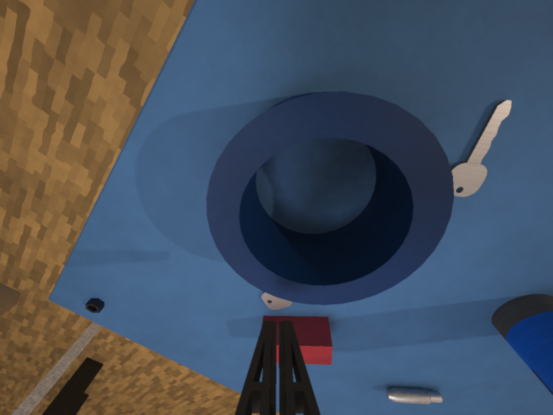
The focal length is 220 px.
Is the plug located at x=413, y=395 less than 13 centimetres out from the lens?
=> No.
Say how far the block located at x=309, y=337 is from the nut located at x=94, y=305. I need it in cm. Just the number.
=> 20.1
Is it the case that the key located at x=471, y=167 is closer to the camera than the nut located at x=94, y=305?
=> Yes.
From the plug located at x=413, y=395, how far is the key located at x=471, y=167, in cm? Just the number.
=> 25.0
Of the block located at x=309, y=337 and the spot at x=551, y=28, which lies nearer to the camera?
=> spot at x=551, y=28
